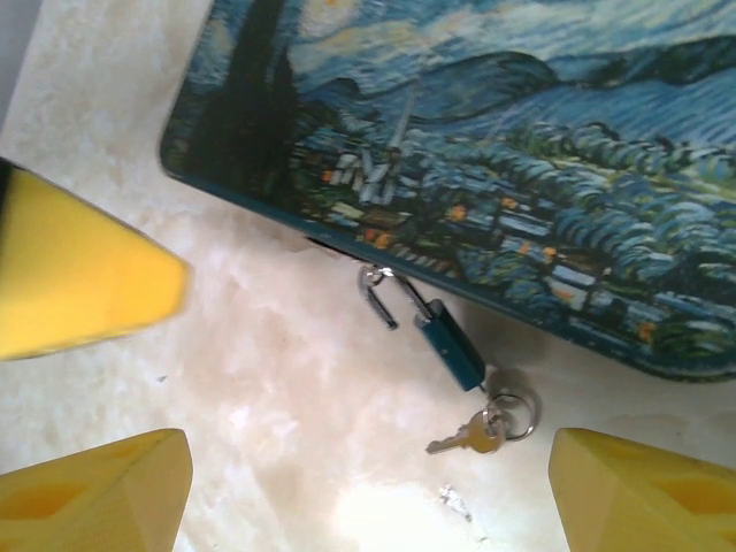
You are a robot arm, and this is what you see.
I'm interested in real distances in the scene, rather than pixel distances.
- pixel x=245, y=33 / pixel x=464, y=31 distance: 7.7 centimeters
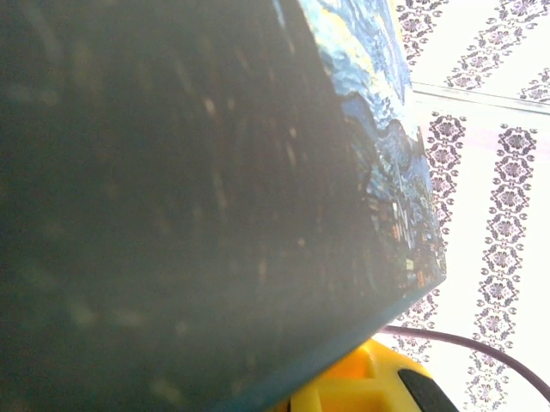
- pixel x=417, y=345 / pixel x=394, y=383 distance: 64.5 centimeters
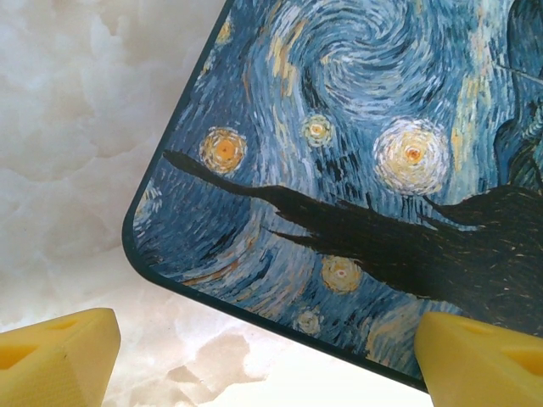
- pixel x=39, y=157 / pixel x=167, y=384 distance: 12.6 centimeters
